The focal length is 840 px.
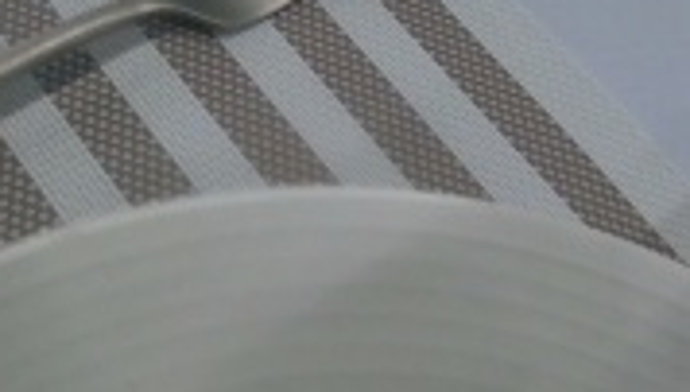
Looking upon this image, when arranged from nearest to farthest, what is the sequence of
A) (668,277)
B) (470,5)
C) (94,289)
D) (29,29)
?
1. (94,289)
2. (668,277)
3. (29,29)
4. (470,5)

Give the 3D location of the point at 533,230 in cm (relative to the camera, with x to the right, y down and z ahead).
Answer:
(2.5, 0.5, 11.8)

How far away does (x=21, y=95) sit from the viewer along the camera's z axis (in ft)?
0.497

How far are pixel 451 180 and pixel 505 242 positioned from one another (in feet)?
0.155

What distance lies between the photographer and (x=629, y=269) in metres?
0.120

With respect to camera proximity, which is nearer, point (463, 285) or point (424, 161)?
point (463, 285)

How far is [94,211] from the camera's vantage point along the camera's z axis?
145 millimetres

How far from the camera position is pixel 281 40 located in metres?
0.170

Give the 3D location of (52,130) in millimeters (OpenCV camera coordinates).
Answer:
(-53, -12, 150)

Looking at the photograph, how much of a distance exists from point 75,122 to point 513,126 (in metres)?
0.085

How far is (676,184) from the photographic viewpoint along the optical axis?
170 millimetres

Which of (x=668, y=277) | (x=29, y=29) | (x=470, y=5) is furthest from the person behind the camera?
(x=470, y=5)

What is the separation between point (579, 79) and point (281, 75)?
2.41 inches

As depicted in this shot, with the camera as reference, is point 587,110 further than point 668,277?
Yes

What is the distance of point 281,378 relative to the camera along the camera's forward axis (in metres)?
0.106

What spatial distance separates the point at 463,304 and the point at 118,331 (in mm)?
45

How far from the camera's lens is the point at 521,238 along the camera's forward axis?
0.384ft

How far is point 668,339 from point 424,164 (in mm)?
59

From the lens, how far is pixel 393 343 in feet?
0.362

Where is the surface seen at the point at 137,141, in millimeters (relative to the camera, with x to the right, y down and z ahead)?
(-38, -10, 153)

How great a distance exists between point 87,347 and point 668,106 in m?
0.130

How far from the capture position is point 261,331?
106 mm

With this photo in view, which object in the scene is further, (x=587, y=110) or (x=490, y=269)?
(x=587, y=110)
